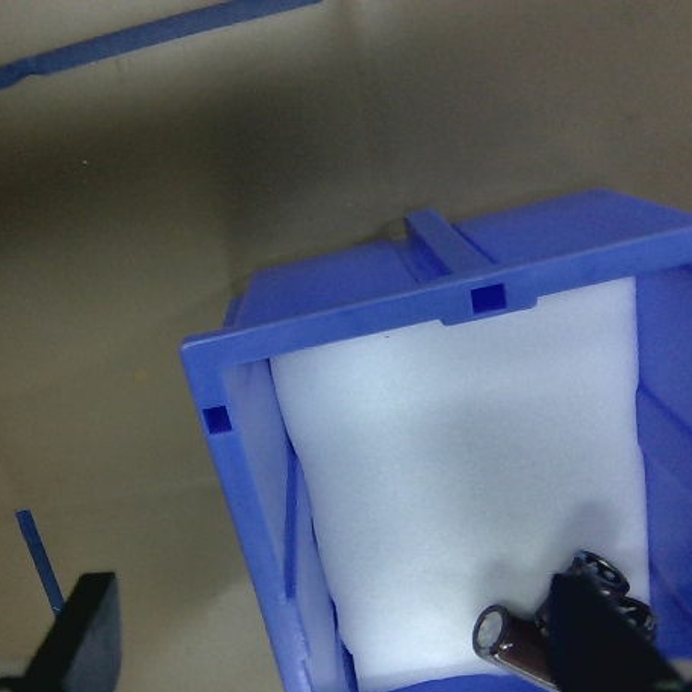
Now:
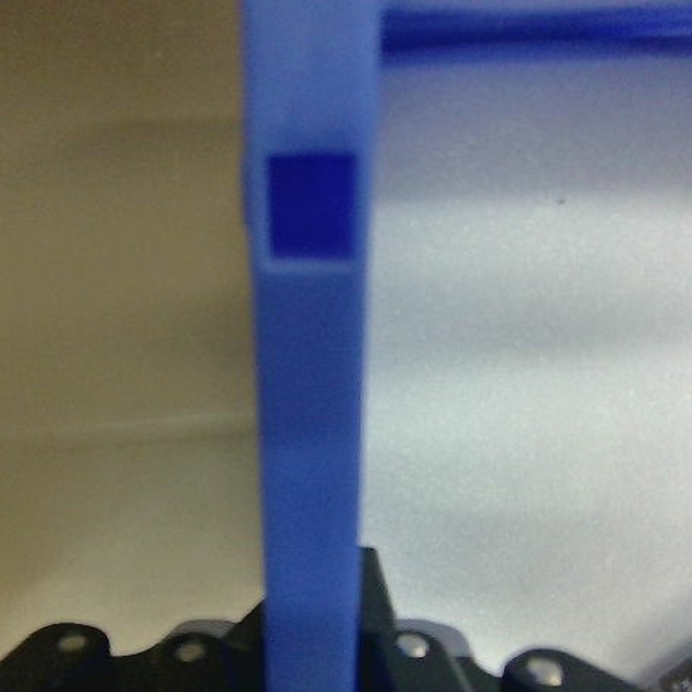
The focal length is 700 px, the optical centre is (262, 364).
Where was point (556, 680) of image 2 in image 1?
on the gripper
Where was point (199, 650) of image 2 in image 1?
on the gripper
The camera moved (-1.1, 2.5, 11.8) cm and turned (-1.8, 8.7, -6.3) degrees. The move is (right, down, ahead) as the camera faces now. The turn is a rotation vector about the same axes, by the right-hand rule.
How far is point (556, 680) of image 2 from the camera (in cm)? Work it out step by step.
Same point in image 1: it moves with the camera, so can't triangulate
Depth ≈ 9.9 cm
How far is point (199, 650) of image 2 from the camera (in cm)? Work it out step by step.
Same point in image 1: it moves with the camera, so can't triangulate
Depth ≈ 11.0 cm
